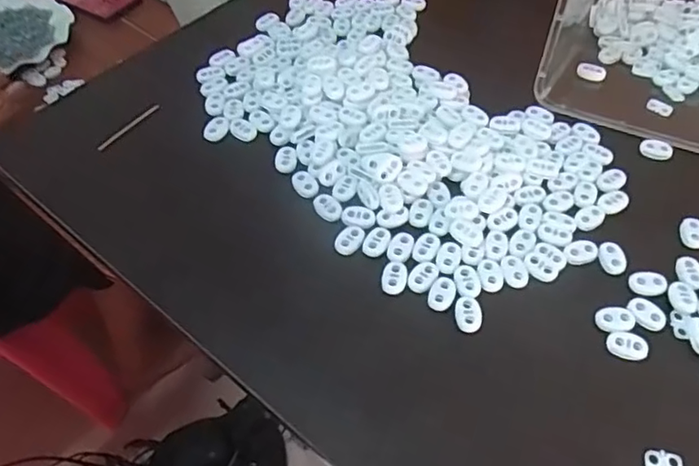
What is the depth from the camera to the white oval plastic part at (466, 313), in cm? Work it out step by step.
Edge pixels: (468, 297), (468, 334)
Actual size across the line of sight ≈ 2.2 cm
Size in the image = 334 − 297 = 37 px
Focal length ≈ 590 px
Distance = focal length × actual size / size in the image = 590 × 2.2 / 37 = 35.1 cm
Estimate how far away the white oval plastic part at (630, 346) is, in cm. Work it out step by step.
Edge pixels: (605, 340), (649, 351)
Actual size across the line of sight ≈ 2.6 cm
Size in the image = √((649 − 605)² + (351 − 340)²) = 45 px
Distance = focal length × actual size / size in the image = 590 × 2.6 / 45 = 34.1 cm
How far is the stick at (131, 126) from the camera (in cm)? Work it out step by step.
Edge pixels: (97, 150), (159, 104)
Actual size across the line of sight ≈ 5.8 cm
Size in the image = √((159 − 97)² + (150 − 104)²) = 77 px
Distance = focal length × actual size / size in the image = 590 × 5.8 / 77 = 44.4 cm
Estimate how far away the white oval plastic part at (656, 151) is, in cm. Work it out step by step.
Edge pixels: (639, 146), (673, 154)
Actual size across the line of sight ≈ 2.6 cm
Size in the image = √((673 − 639)² + (154 − 146)²) = 35 px
Distance = focal length × actual size / size in the image = 590 × 2.6 / 35 = 43.8 cm
